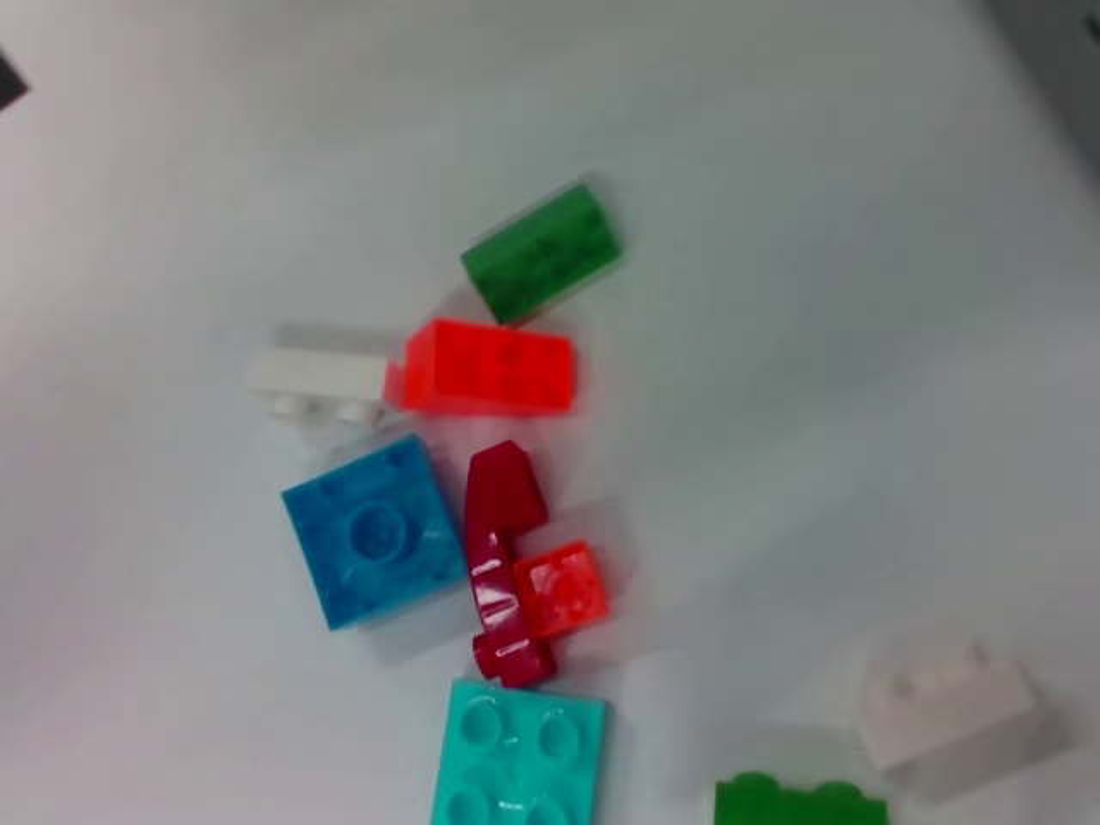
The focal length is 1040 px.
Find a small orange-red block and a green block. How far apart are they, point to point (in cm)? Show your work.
Small orange-red block: pixel (464, 368), depth ~ 21.6 cm
Green block: pixel (540, 256), depth ~ 22.6 cm
Difference in the image plane ~ 2.9 cm
Depth difference = 22.6 - 21.6 = 1.0 cm
Total distance = sqrt(difference in the image plane**2 + depth difference**2) = sqrt(2.9**2 + 1.0**2) = 3.1 cm
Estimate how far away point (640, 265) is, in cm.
23.3
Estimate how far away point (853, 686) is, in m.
0.21
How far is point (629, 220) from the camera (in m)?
0.23
